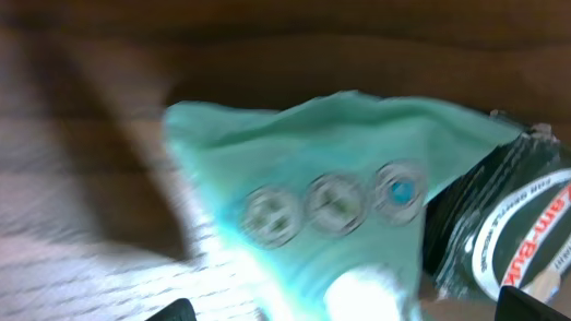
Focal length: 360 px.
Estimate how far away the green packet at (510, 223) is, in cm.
11.0
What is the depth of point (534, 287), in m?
0.125
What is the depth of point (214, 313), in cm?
11.9
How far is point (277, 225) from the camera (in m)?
0.085
